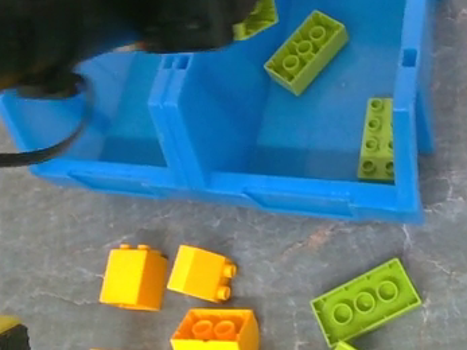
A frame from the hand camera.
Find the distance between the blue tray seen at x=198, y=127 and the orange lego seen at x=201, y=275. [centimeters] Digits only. 10.4
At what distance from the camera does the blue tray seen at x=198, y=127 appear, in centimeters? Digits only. 34.5
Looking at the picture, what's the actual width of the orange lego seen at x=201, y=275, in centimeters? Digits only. 4.1
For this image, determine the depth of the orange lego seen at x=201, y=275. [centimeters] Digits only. 36.4
